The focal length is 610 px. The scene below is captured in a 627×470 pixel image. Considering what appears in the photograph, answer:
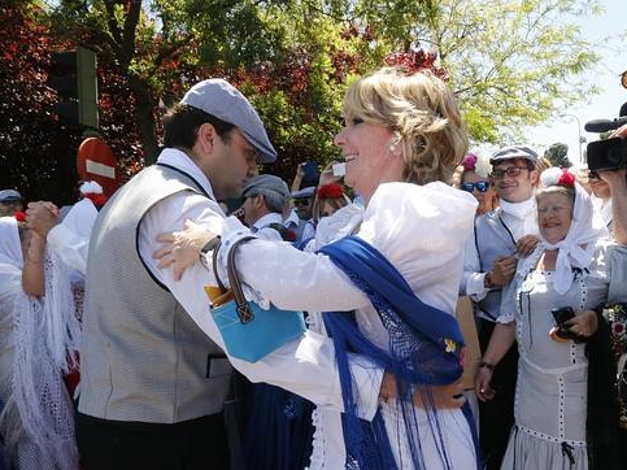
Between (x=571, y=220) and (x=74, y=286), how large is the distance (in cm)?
271

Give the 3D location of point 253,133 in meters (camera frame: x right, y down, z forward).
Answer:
(-0.21, -0.36, 2.14)

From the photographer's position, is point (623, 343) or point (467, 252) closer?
point (623, 343)

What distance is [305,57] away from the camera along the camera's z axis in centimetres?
990

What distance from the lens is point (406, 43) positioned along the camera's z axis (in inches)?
351

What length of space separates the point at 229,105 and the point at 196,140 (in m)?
0.17

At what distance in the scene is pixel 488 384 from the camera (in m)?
3.47

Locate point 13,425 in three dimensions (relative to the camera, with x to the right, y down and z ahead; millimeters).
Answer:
(-1666, 1057, 3391)

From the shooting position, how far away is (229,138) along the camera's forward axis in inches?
83.5

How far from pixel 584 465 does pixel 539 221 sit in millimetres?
1257

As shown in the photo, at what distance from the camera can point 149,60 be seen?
8700 mm

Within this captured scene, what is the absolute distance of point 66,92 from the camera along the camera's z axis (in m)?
4.69

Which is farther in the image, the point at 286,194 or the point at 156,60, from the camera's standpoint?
the point at 156,60

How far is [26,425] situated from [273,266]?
248 cm

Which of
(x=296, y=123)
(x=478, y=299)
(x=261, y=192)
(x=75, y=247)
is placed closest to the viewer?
(x=75, y=247)

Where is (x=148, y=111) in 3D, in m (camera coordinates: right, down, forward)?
(-2.27, -1.71, 8.37)

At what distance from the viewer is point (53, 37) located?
768cm

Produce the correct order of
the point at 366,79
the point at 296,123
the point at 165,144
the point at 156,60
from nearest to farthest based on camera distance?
1. the point at 366,79
2. the point at 165,144
3. the point at 156,60
4. the point at 296,123

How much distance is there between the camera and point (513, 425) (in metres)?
3.36

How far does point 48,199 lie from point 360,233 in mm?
9686

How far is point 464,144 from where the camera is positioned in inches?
72.3

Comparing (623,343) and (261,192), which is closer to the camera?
(623,343)

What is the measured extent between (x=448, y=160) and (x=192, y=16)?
20.4ft
